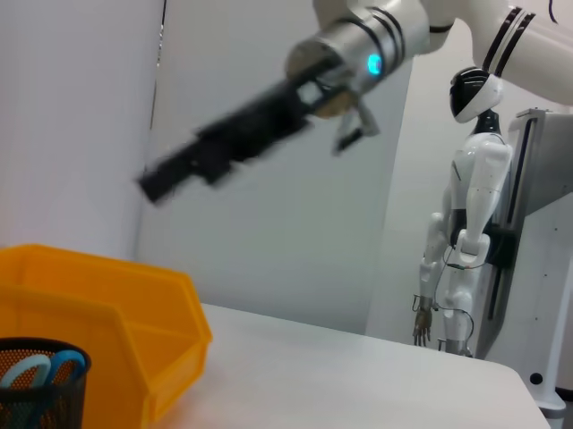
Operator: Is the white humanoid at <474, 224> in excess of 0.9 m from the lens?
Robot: yes
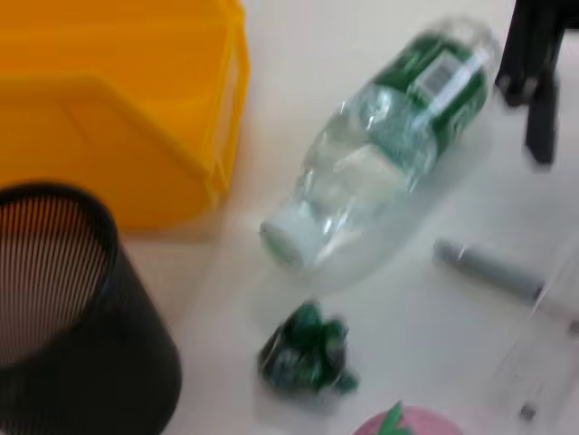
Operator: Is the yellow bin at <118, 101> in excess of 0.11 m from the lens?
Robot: yes
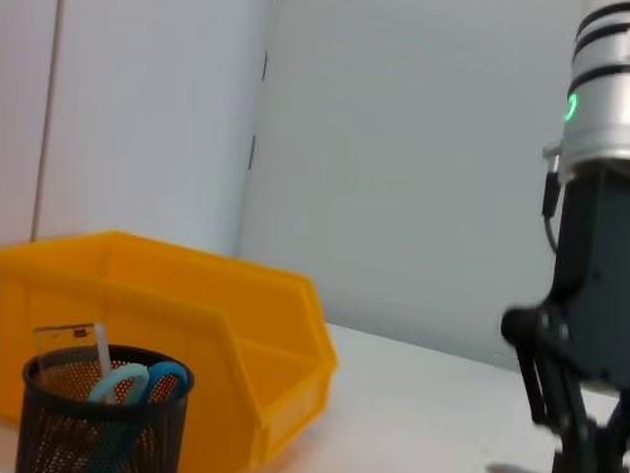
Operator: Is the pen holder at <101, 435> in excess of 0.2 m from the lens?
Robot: yes
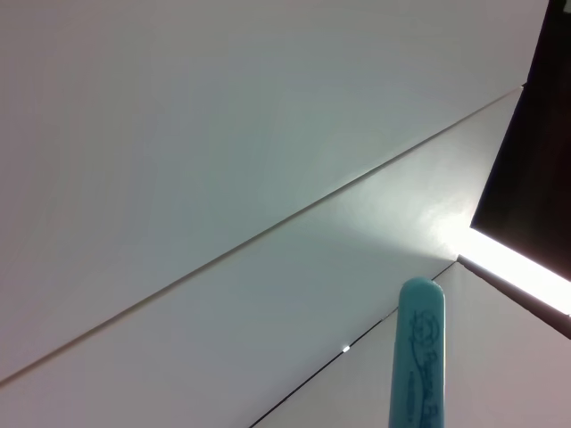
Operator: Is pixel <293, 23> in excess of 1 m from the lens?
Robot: no
